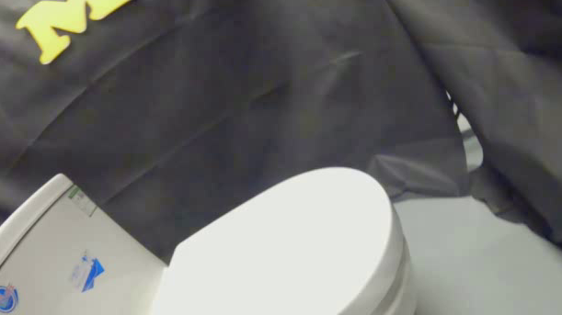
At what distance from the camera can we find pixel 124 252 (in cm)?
52.0

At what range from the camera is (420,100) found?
0.891 m

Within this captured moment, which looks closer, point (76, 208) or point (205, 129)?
point (76, 208)

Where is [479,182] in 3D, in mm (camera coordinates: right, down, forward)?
(664, 57, 837)

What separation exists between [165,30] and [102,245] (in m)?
0.765

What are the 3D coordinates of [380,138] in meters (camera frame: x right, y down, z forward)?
(0.365, -0.094, 1.069)

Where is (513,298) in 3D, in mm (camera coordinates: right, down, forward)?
(559, 343, 461)

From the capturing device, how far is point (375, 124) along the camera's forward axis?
1046 millimetres

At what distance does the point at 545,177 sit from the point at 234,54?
96.6 centimetres

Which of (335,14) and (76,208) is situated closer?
(76,208)

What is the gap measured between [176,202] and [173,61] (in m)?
0.612

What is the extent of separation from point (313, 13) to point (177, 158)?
0.747m

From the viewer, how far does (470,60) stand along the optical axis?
56.0 cm

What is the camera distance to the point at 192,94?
3.154ft

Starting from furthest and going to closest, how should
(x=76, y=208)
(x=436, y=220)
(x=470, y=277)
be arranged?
(x=436, y=220) > (x=470, y=277) > (x=76, y=208)

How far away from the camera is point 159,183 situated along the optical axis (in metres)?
1.053

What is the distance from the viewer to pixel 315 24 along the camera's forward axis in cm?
90.5

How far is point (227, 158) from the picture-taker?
108.2cm

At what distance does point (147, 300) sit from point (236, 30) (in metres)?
0.920

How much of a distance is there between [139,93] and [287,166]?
0.633m

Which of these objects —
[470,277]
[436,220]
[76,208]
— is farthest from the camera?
[436,220]

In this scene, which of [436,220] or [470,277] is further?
[436,220]

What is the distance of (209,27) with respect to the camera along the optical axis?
0.874 metres
